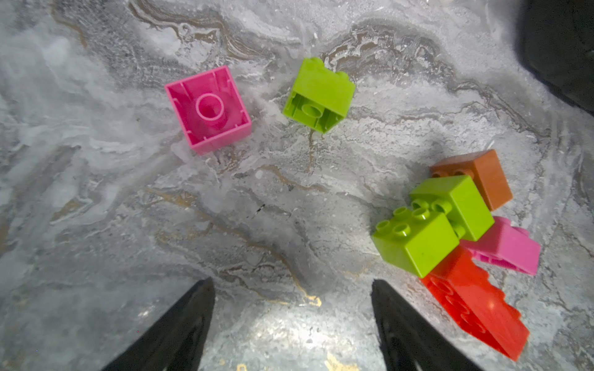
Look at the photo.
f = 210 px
<question>Is the gripper to the left of the lime brick at (318, 103) in the image?
(1) No (2) Yes</question>
<answer>2</answer>
<question>How far do I shift left or right to line up with the green brick at (450, 195)?
(1) left by 0.091 meters (2) right by 0.091 meters</question>
<answer>2</answer>
<question>Report fingertip-to-pink brick at (504, 248) range.
(1) 0.244 meters (2) 0.457 meters (3) 0.070 meters (4) 0.131 meters</question>
<answer>4</answer>
